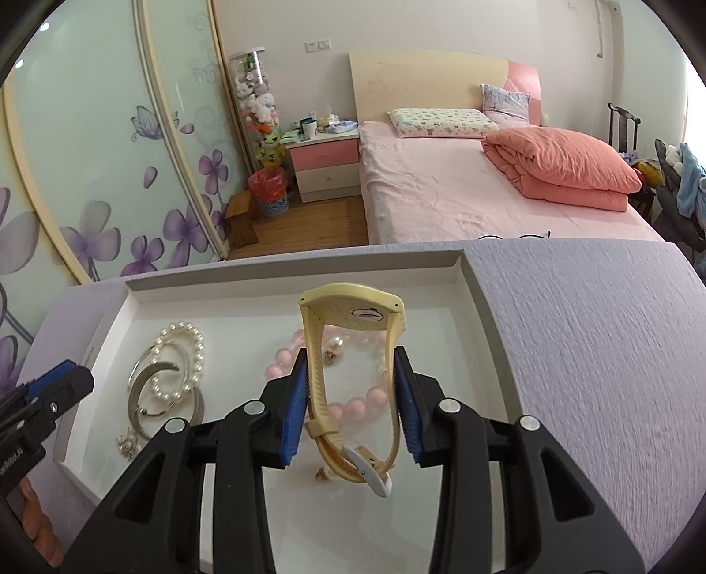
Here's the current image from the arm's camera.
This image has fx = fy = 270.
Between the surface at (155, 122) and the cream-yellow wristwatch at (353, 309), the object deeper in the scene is the surface at (155, 122).
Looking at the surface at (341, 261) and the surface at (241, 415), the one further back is the surface at (341, 261).
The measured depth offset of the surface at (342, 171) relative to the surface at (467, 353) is 1516mm.
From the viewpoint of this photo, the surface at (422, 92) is 1494mm away.
